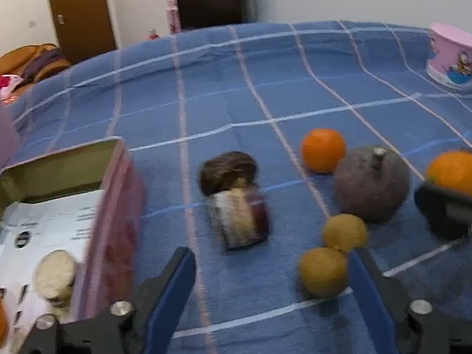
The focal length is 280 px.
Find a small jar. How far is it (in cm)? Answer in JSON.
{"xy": [56, 277], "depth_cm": 11.3}
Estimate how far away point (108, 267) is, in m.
0.122
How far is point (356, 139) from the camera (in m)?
0.245
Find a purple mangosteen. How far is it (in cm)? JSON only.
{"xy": [372, 182], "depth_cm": 15.2}
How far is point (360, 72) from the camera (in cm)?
37.4
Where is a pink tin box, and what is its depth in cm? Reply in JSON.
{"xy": [113, 214], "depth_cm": 14.1}
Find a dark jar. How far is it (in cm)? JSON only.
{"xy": [240, 217], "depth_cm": 14.9}
